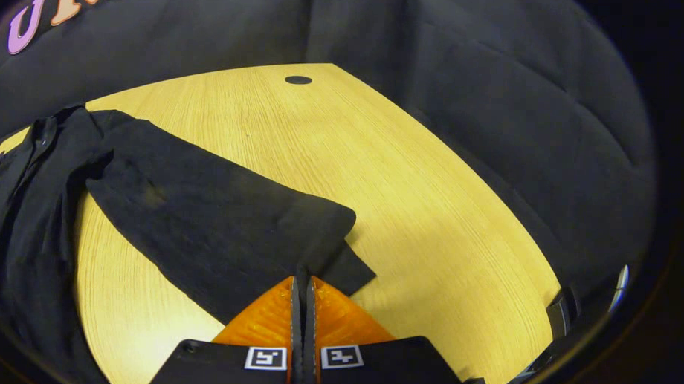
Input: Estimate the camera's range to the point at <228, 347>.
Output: 62 millimeters
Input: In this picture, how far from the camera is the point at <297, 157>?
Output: 241 millimeters
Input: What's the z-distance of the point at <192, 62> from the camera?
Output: 430 millimeters
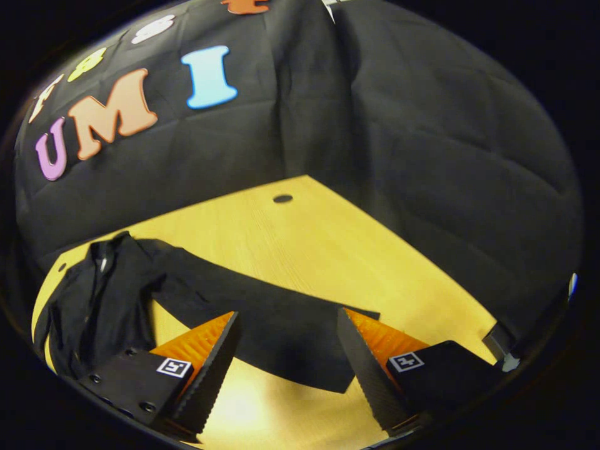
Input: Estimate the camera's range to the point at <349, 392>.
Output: 129 millimeters
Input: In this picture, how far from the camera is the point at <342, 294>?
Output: 252 millimeters
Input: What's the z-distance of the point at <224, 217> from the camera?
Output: 480 millimeters
